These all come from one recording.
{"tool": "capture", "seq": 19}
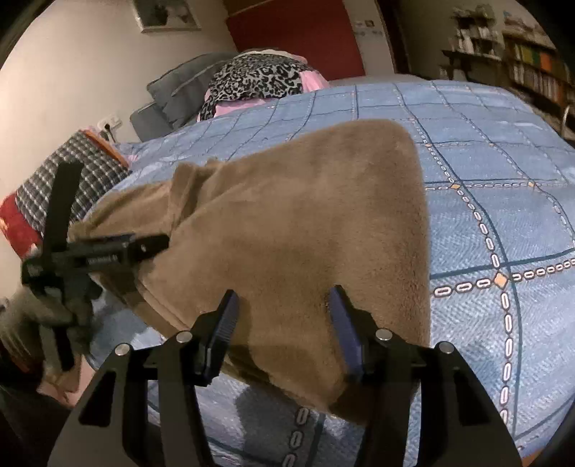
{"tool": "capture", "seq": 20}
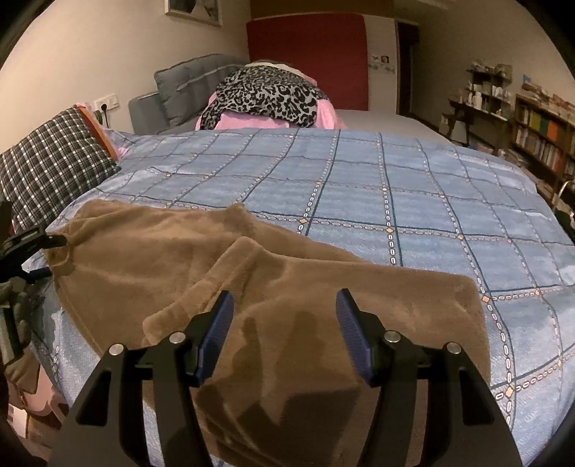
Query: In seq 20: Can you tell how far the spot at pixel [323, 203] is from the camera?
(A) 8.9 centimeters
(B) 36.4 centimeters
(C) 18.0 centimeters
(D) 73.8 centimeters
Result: B
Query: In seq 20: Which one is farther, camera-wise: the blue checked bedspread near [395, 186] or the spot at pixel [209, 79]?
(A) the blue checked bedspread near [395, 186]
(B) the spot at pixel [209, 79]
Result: B
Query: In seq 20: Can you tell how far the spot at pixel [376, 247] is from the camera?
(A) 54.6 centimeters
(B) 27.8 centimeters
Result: B
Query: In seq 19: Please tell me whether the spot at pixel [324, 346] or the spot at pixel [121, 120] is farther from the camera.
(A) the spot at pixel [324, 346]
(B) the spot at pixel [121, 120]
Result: B
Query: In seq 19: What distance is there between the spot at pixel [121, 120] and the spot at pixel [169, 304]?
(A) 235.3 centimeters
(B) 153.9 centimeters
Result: B
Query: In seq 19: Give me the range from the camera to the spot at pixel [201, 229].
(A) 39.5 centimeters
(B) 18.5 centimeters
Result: B
